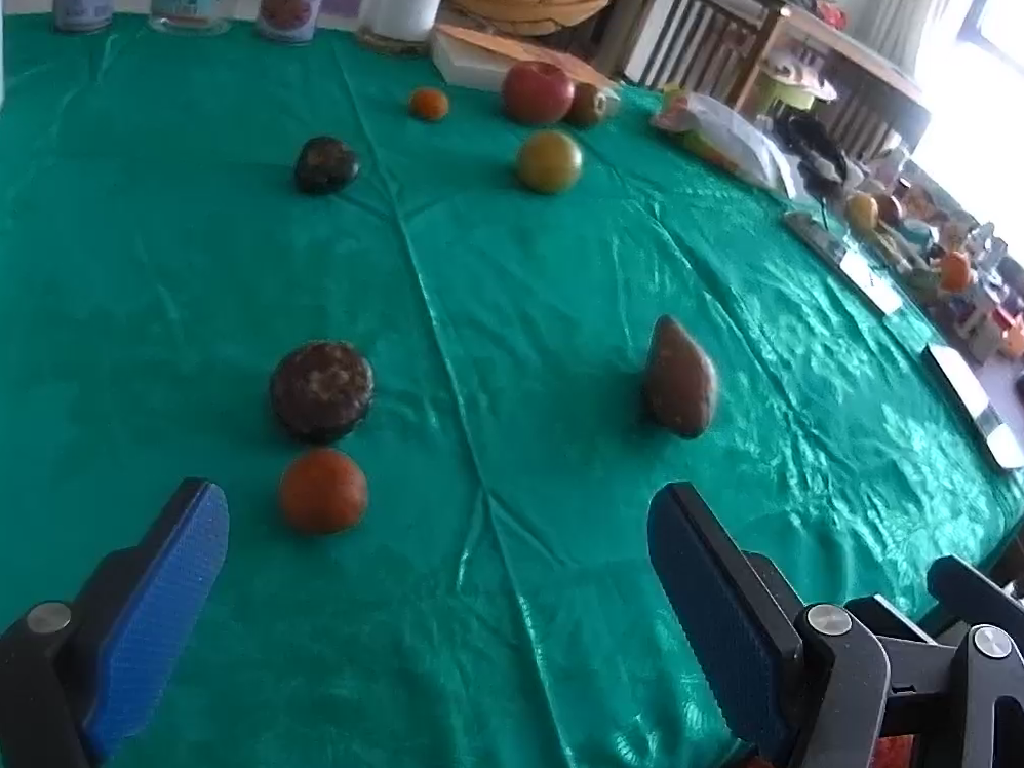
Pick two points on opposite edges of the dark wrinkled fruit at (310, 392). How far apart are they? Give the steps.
Actual span ~ 4.2 cm
Edge pixels: (270, 392), (372, 392)
Span in the image = 372 - 270 = 102 px
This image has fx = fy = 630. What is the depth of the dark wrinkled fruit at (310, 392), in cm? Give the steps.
Distance from the camera = focal length * actual span / span in the image = 630 * 4.2 / 102 = 25.9 cm
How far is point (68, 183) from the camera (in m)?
0.332
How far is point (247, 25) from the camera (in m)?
0.599
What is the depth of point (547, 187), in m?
0.468
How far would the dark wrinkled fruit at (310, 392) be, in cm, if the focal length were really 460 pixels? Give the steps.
Distance from the camera = focal length * actual span / span in the image = 460 * 4.2 / 102 = 18.9 cm
